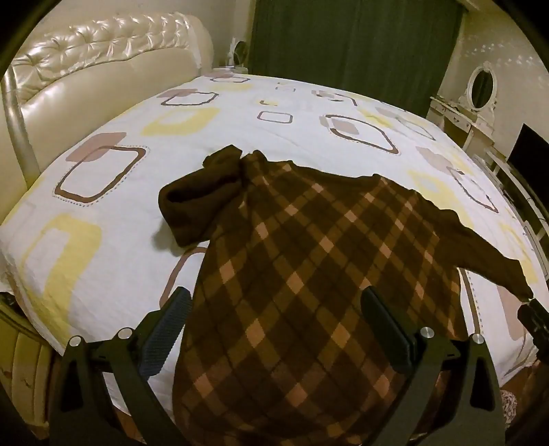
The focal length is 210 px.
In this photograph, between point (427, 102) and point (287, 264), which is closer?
point (287, 264)

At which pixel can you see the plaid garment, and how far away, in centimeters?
(292, 257), 24.7 centimeters

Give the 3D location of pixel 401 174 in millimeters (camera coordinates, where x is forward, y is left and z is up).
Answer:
(454, -316, 141)

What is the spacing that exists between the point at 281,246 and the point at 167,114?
2.094 feet

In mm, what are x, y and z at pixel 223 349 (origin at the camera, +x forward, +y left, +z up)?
(170, 50, -112)

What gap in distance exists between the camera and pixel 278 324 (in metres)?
0.192

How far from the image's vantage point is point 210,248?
0.780 ft

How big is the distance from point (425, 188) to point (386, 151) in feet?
0.572

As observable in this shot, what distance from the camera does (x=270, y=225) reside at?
27.5 cm

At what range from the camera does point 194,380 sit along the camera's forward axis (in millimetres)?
147

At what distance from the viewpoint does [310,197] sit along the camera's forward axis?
0.328 m

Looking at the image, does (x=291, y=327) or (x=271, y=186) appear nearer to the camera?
(x=291, y=327)

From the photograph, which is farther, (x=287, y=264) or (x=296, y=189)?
(x=296, y=189)

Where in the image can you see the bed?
(113, 102)

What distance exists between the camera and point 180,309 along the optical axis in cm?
9.2

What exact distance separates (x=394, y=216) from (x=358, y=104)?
92.9 centimetres

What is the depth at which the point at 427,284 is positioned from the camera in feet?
0.778

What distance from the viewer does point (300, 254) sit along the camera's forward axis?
0.827 feet

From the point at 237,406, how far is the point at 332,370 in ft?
0.311
